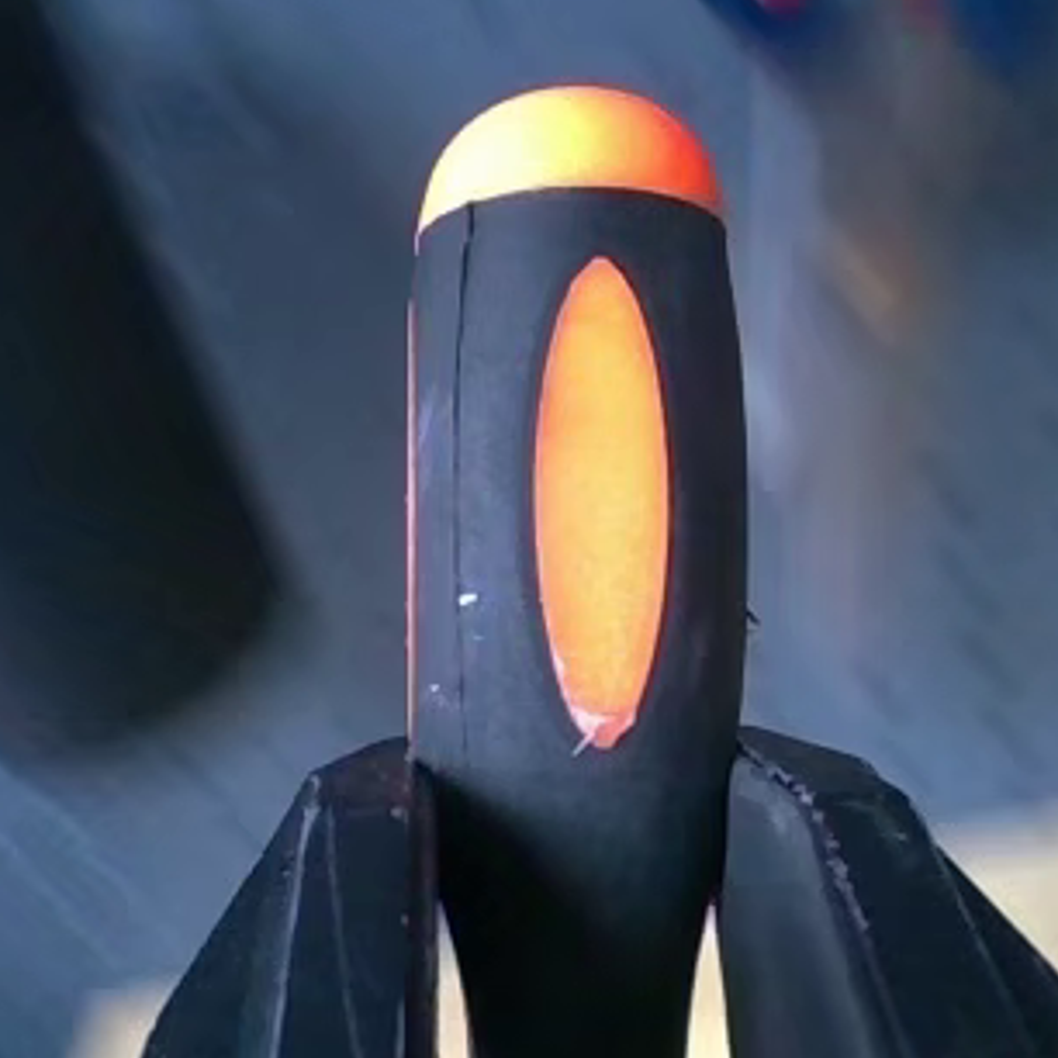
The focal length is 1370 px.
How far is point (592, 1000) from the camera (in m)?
0.095
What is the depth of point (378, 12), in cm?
22.4
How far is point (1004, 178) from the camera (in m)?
0.229
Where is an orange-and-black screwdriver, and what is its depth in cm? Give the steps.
Location: (579, 395)
Edge pixels: (413, 715), (738, 715)
Span in the image = 738 − 413 = 325 px
Real span ≈ 2.3 cm
Distance from the camera = focal length × real span ÷ span in the image = 1370 × 2.3 ÷ 325 = 9.7 cm
